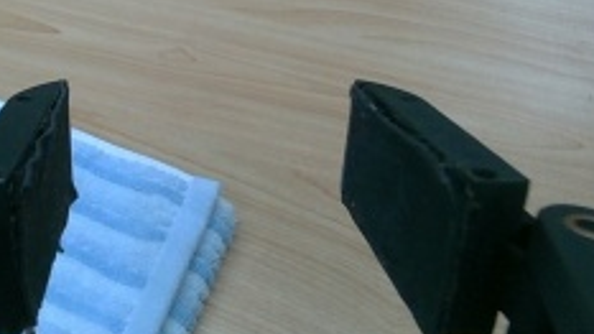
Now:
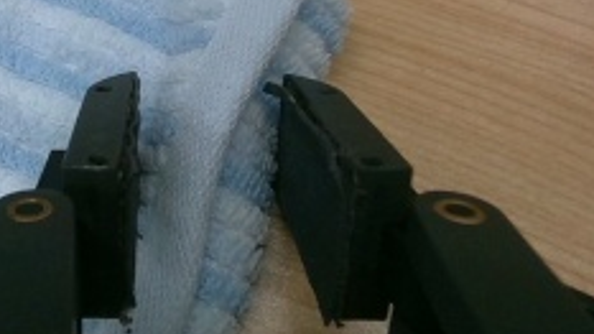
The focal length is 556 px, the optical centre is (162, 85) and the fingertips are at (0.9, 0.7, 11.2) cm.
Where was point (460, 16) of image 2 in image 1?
[291, 222]
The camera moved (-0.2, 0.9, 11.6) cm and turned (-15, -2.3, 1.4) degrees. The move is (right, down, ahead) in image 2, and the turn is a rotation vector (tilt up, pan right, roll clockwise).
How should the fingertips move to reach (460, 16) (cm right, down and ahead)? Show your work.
In image 1: (291, 222)
Lens distortion: small
With the camera's turn undone = (291, 222) rotated by (15, 2.3, -1.4) degrees = (312, 71)
Shift in x = 312 - 460 = -148 px
Pixels from centre = 312 - 162 = 150 px
Depth = (focal length · move right - pixels from centre · move ahead) / shift = (556 · (-0.2) - 150 · 11.6) / (-148) = (-111.2 - 1740) / (-148) = -1851.2 / (-148) = 12.5 cm
Right of the camera = (x - centre x) · depth / focal length = (460 - 162) · 12.5 / 556 = 6.7 cm
Down from the camera = (y - centre y) · depth / focal length = (16 - 85) · 12.5 / 556 = -1.6 cm
Offset = (right, down, depth) - fingertips = (6.7, -1.6, 12.5) - (0.9, 0.7, 11.2) = (5.8, -2.3, 1.3) cm
Between the fingers? no
